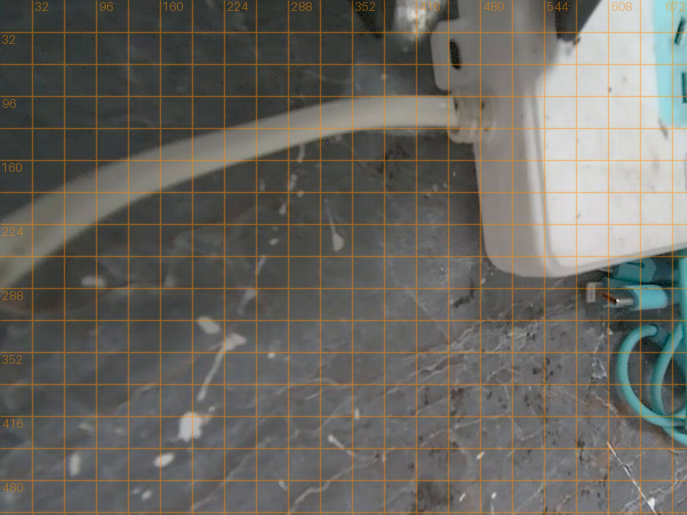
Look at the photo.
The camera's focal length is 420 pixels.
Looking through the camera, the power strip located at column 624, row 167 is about 3.6 inches away.
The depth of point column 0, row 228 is 3.9 inches.
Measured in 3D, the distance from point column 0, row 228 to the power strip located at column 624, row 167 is 5.1 inches.
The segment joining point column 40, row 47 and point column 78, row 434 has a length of 2.7 inches.
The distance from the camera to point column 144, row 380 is 4.0 inches.
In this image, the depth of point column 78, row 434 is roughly 4.0 inches.
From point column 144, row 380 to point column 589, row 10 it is 4.5 inches.
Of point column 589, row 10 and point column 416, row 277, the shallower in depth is point column 589, row 10.
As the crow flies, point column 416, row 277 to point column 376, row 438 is 1.6 inches.
